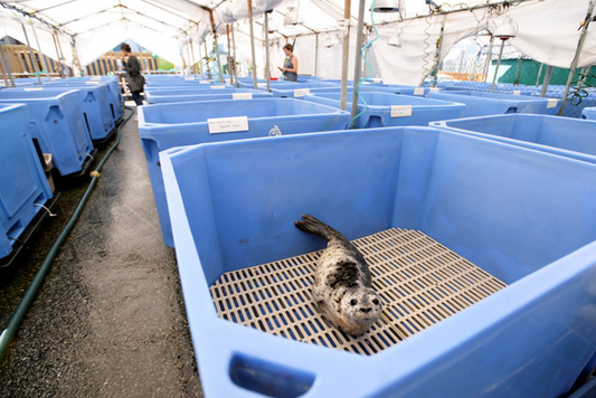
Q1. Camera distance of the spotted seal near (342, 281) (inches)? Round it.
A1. 57in from the camera.

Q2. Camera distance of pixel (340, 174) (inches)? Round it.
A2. 74in from the camera.

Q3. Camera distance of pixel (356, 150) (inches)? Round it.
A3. 73in from the camera.

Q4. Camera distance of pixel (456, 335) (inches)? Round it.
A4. 29in from the camera.

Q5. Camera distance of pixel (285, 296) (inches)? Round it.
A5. 62in from the camera.

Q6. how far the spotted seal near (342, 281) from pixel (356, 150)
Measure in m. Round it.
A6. Best guess: 0.72m.

